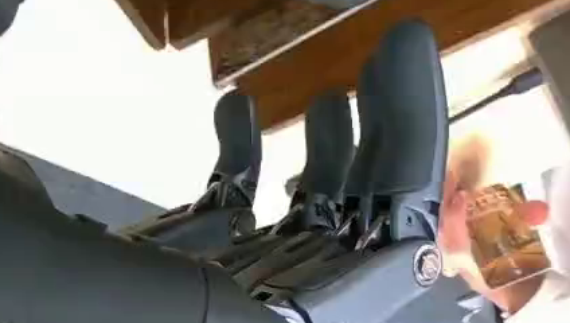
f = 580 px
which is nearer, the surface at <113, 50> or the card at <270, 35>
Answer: card at <270, 35>
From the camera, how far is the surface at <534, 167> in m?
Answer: 0.535
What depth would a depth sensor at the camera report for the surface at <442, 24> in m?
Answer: 0.160
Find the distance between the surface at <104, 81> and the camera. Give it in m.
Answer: 0.370
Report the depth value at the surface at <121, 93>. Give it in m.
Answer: 0.382
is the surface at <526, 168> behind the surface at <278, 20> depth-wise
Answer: Yes.
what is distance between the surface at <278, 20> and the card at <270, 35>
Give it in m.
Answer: 0.005
